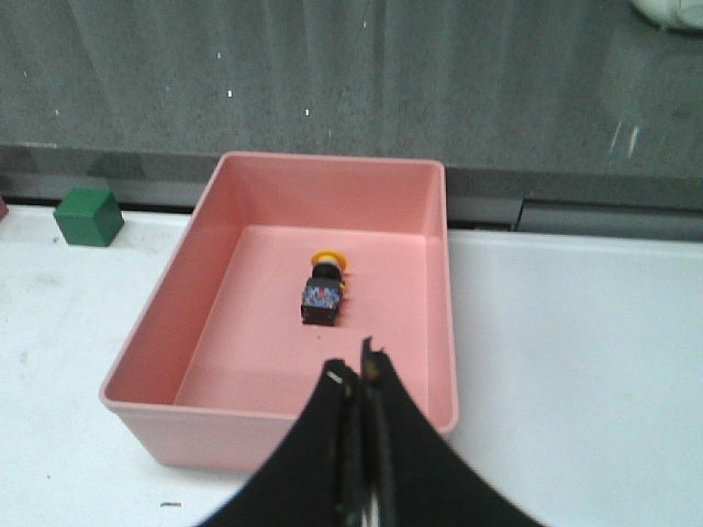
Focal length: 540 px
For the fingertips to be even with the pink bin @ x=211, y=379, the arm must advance 31 centimetres.
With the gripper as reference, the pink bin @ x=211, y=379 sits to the left.
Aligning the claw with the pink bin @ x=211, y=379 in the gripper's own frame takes 13 centimetres left and 21 centimetres down.
